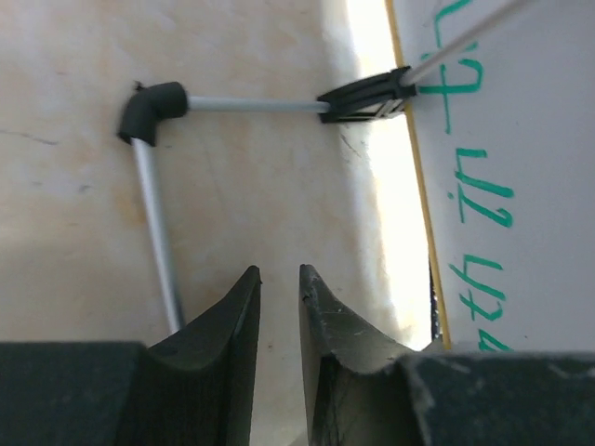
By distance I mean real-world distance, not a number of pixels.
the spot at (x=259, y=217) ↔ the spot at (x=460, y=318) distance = 4 in
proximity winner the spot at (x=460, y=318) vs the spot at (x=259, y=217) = The spot at (x=259, y=217)
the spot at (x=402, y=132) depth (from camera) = 10 in
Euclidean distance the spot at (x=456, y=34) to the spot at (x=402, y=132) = 4 in
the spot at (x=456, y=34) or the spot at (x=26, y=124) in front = The spot at (x=26, y=124)
